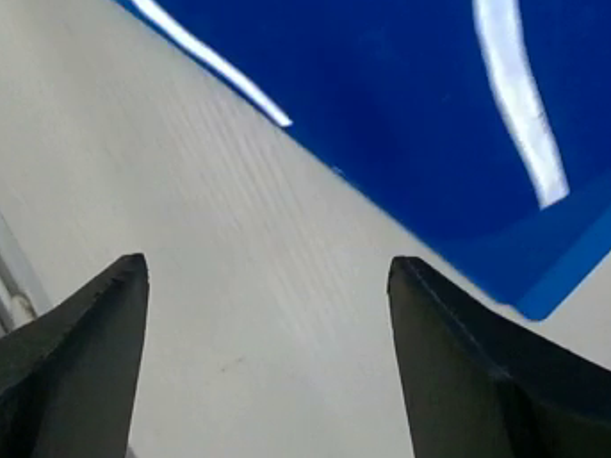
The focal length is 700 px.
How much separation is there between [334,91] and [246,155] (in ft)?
0.15

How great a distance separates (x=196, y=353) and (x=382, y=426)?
92mm

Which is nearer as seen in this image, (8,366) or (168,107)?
(8,366)

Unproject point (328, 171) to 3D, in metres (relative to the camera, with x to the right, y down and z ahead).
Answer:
(0.010, -0.025, 0.301)

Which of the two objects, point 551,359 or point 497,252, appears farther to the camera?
point 497,252

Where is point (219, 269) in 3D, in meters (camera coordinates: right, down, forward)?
(-0.039, 0.018, 0.319)

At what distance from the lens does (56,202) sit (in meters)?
0.32

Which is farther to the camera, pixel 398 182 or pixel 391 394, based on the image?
pixel 391 394

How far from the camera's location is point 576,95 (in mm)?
281

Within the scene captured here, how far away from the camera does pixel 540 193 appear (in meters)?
0.29

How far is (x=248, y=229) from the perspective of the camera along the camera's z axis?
312 mm

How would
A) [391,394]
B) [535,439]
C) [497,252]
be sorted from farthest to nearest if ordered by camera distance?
[391,394] > [497,252] > [535,439]

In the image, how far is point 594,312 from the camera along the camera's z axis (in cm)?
30.6

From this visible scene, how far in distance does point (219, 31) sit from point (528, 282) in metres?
0.17

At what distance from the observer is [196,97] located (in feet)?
0.98

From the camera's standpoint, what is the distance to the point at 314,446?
33.8 cm

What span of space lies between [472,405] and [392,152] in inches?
8.24

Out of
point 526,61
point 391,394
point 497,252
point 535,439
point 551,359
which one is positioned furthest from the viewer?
point 391,394

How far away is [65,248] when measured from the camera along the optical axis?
0.33 meters

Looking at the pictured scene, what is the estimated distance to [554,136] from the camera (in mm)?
286

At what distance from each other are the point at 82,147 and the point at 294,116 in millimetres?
98

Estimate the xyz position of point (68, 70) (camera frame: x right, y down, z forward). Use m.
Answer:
(-0.105, -0.070, 0.301)
